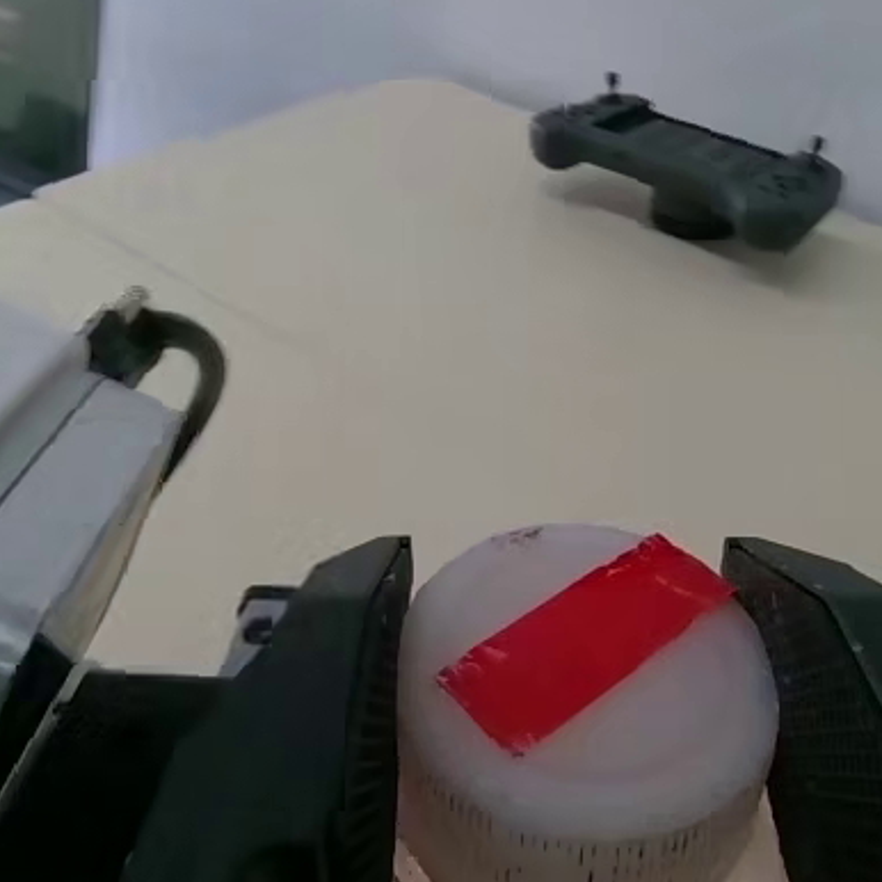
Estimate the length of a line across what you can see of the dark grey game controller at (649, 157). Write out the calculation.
Physical size: about 20.7 cm
Opposite edges: (532, 122), (827, 211)
Size in pixels = sqrt((827 - 532)^2 + (211 - 122)^2) = 308 px
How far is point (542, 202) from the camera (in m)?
0.65
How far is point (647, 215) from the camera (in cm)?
63.2
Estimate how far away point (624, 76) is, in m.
0.72
